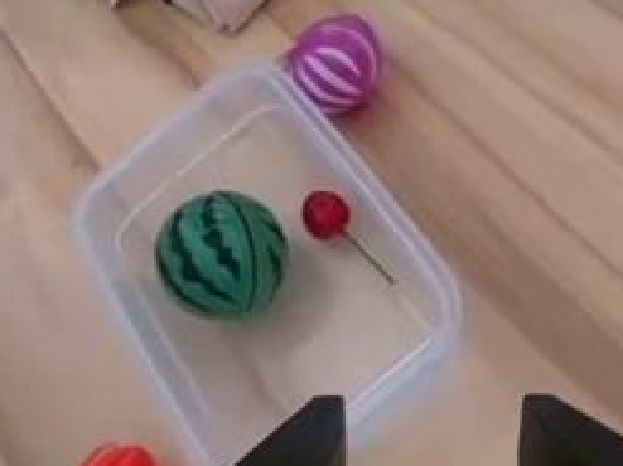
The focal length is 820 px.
What's the range from the camera to the stem at (321, 215)? Measure in cm. Tell me briefly.
=> 40.5 centimetres.
Estimate the green striped ball at (220, 250)'s real width, not how big it looks in the image. Measure in cm. Answer in a sentence.
=> I'd say 6.0 centimetres.
What's the camera depth reading for the green striped ball at (220, 250)? Measure in cm. Answer in a sentence.
=> That's 36.7 centimetres.
Estimate, in the real 3D scene, the distance from the purple-pink ball at (334, 66) to the stem at (321, 215). Measure in cm. Answer in a sentence.
=> The distance is about 7.4 centimetres.
